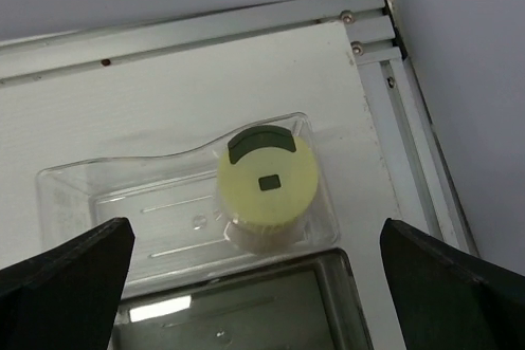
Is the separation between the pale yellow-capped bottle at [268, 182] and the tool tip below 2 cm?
no
